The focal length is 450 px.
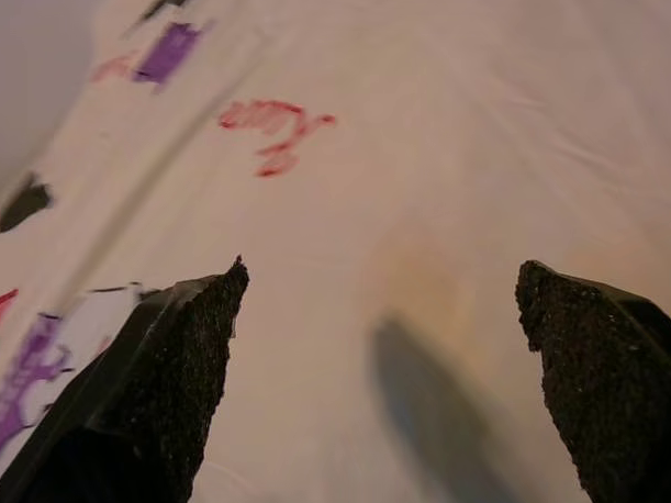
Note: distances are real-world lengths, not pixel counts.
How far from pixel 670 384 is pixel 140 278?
0.816 ft

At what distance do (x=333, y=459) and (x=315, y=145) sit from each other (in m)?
0.148

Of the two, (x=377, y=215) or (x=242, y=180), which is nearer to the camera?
(x=377, y=215)

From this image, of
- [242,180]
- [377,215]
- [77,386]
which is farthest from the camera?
[242,180]

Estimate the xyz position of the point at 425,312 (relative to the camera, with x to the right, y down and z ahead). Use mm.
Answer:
(29, 20, 147)

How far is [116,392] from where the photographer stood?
0.198 ft

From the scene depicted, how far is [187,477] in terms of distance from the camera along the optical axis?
0.246 ft

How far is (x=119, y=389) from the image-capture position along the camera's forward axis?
61 millimetres

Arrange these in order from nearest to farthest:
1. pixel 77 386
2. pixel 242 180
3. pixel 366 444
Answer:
pixel 77 386 → pixel 366 444 → pixel 242 180

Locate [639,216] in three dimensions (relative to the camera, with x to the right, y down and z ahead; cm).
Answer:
(9.0, -1.0, 13.2)

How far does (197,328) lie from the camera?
3.16 inches

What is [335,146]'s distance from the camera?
0.713 feet

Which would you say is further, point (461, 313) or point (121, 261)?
point (121, 261)

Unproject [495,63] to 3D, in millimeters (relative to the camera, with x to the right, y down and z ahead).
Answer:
(67, -78, 185)

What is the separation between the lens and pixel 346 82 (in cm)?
23.8

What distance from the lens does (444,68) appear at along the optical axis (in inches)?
7.84

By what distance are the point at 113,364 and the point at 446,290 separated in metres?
0.107

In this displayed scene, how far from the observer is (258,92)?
0.950 feet

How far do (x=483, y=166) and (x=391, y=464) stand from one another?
106 millimetres

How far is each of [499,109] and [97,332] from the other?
0.776 ft

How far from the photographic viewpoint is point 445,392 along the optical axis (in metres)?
0.133

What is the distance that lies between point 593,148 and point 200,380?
0.141m

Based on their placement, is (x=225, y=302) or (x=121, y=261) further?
(x=121, y=261)
